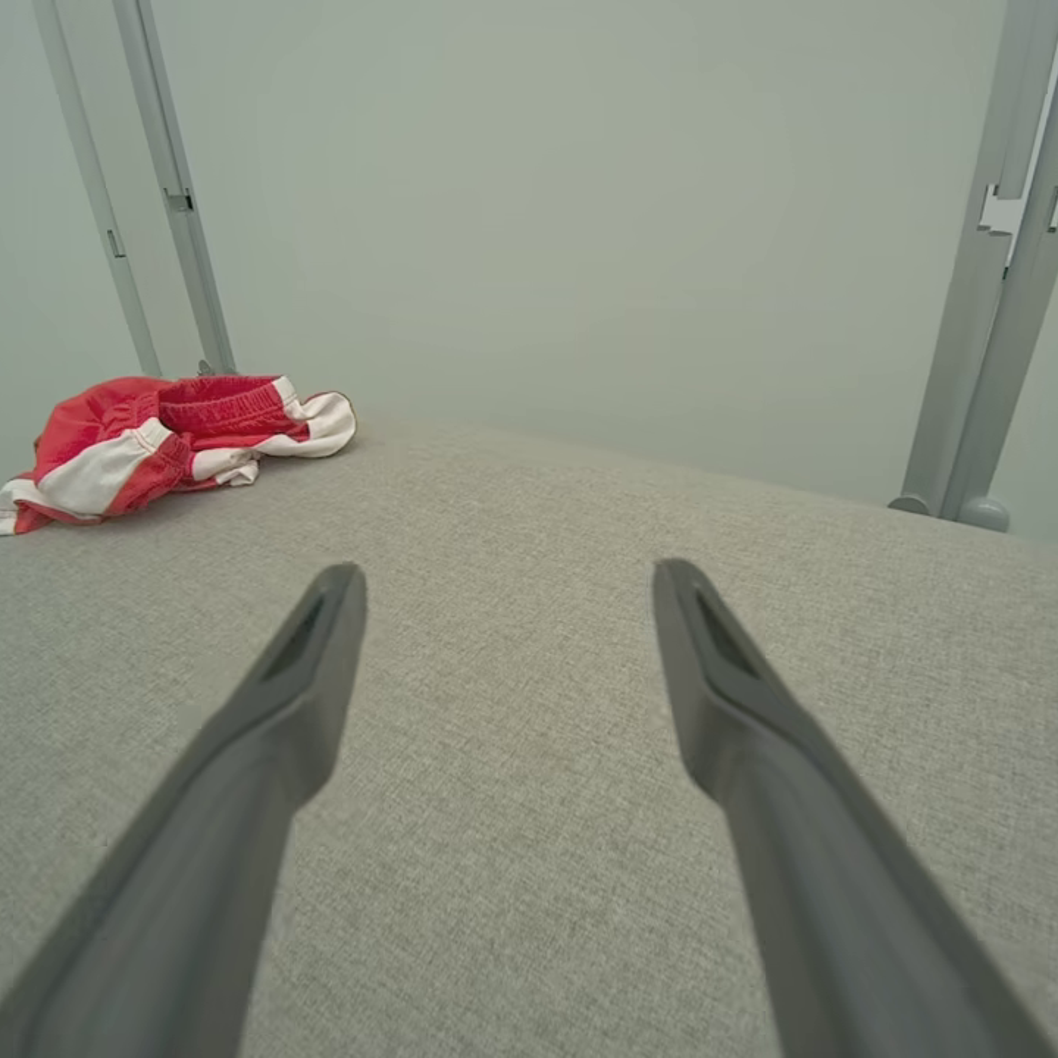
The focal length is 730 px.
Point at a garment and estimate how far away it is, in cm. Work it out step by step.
Pixel: (147, 438)
Endpoints: (34, 468), (337, 393)
Size in the image = sqrt((337 - 34)**2 + (468 - 393)**2) = 312 px
Actual size ~ 19.1 cm
Distance = focal length * actual size / size in the image = 730 * 19.1 / 312 = 44.7 cm
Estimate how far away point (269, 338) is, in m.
1.106
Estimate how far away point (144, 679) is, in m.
0.312
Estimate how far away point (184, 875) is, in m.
0.061
